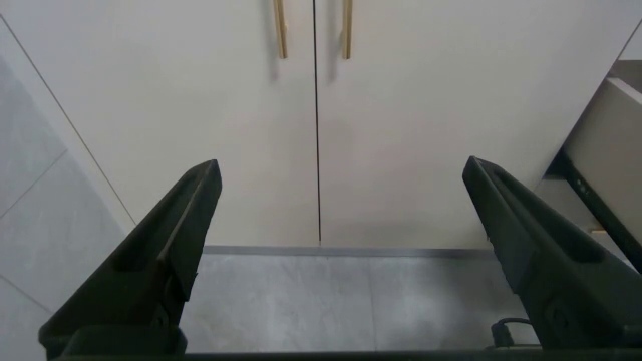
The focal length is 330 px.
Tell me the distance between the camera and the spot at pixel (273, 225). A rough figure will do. Somewhere near 691 millimetres.
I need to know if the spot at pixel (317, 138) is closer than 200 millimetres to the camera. no
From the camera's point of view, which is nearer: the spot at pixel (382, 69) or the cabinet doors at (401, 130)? The spot at pixel (382, 69), I think.
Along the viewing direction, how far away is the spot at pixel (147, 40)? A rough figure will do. 431 millimetres or so.
